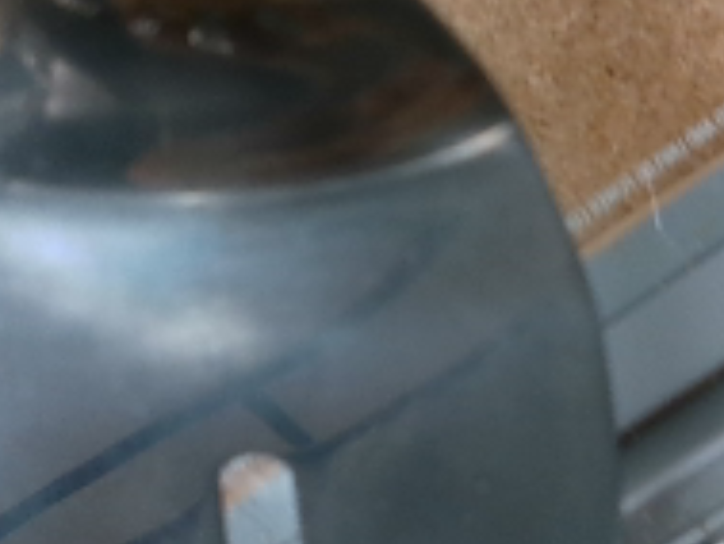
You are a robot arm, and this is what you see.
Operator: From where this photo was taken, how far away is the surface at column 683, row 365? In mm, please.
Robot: Roughly 159 mm
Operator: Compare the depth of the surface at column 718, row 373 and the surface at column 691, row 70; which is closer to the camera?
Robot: The surface at column 718, row 373
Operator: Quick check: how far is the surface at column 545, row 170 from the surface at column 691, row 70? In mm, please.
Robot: Roughly 33 mm
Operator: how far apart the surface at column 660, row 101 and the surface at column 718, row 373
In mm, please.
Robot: Roughly 77 mm
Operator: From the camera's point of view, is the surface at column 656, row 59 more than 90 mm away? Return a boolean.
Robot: True
